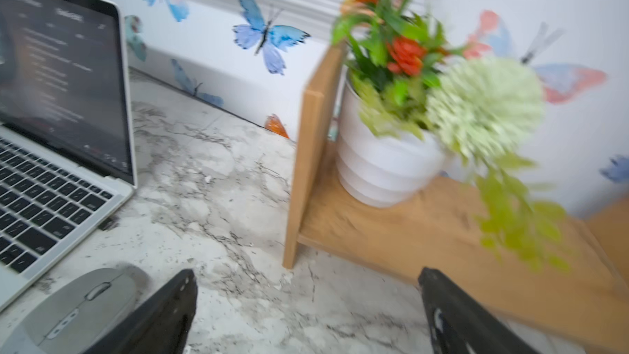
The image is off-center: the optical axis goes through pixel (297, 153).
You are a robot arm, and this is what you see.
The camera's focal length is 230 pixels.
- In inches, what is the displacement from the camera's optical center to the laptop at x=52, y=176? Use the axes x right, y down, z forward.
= (-12.8, 1.1, 11.9)
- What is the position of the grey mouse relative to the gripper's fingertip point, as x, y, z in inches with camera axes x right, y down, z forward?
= (-8.1, 3.4, 5.0)
